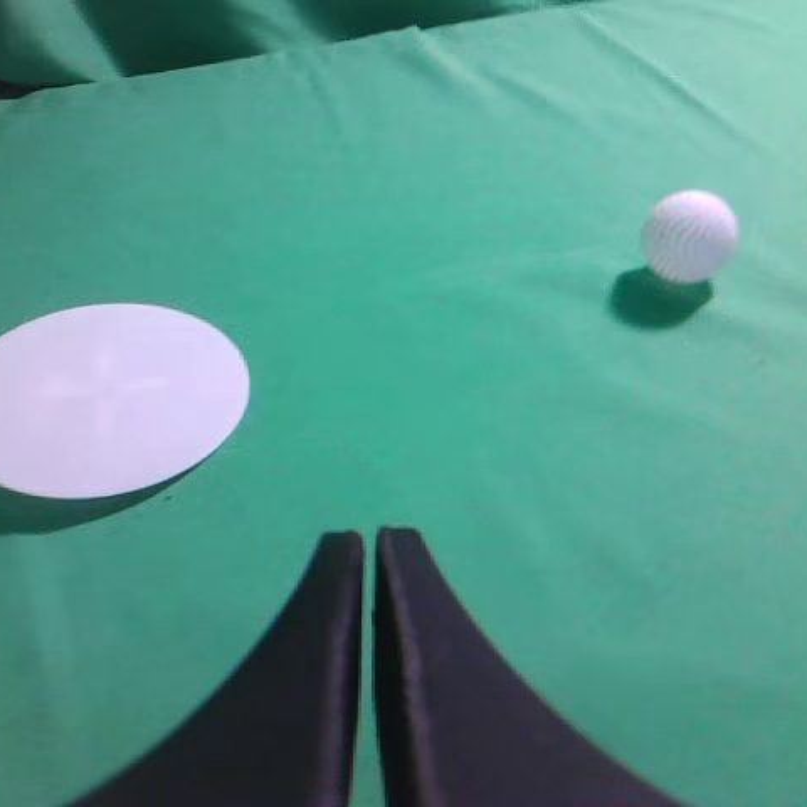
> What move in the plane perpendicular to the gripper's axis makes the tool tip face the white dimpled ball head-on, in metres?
Right 0.137 m, then up 0.005 m.
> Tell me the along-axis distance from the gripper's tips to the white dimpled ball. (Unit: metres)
0.251 m.
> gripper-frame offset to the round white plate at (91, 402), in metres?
Left 0.112 m, then down 0.059 m, then forward 0.209 m.
